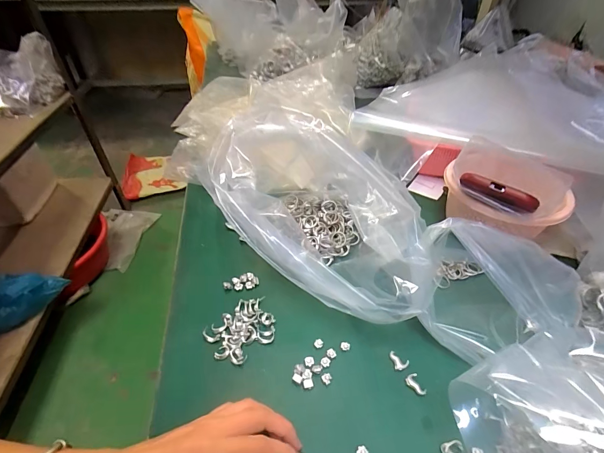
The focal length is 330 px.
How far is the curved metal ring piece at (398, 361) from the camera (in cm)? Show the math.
Edge pixels: (389, 354), (408, 366)
True size ≈ 2.3 cm
Size in the image = √((408 − 389)² + (366 − 354)²) = 22 px
Depth = focal length × true size ÷ size in the image = 330 × 2.3 ÷ 22 = 34.5 cm
